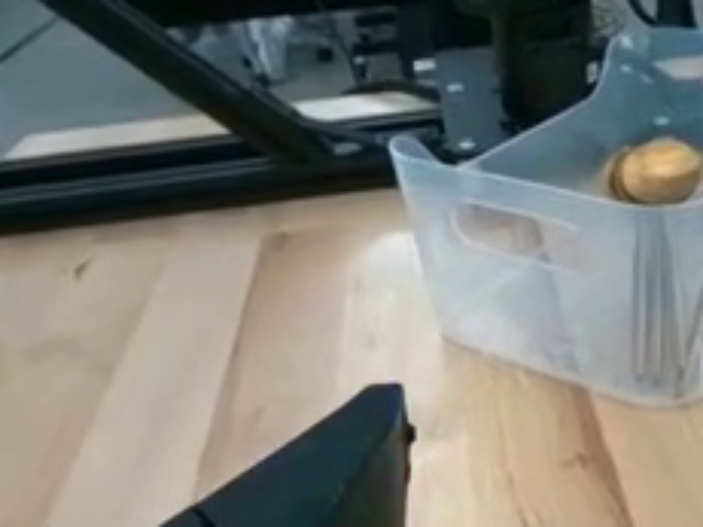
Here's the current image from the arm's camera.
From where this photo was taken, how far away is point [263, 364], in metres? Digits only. 0.406
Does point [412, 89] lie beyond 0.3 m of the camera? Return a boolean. True
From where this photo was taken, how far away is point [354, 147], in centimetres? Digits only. 55.5
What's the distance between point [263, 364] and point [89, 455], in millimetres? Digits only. 72
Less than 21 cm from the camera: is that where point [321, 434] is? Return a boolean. True
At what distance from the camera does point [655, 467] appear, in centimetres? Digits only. 30.6
